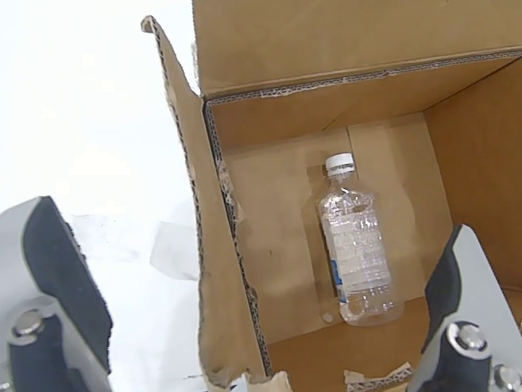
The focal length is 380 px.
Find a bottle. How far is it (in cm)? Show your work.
Pixel: (362, 277)
Endpoints: (326, 246), (380, 234)
Apparent size = sqrt((380 - 326)^2 + (246 - 234)^2) = 55 px
Actual size: about 5.9 cm
Depth = focal length * actual size / apparent size = 380 * 5.9 / 55 = 40.8 cm
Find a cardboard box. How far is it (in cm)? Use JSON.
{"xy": [380, 24], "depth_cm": 25.8}
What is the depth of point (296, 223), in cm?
43.6
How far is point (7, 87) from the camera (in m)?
0.387
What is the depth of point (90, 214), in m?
0.395
